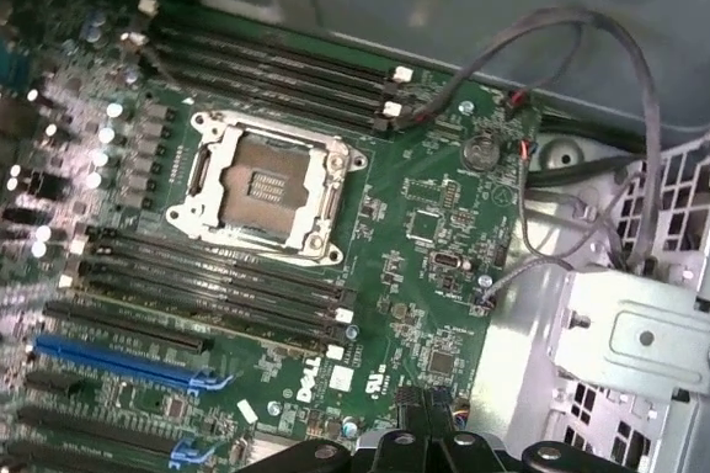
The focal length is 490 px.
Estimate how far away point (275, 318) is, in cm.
27.7
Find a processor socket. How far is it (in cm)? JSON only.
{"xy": [266, 181], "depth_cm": 27.7}
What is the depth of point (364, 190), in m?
0.281
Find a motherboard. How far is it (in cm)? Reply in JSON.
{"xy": [241, 256], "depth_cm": 27.7}
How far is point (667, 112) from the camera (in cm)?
26.4
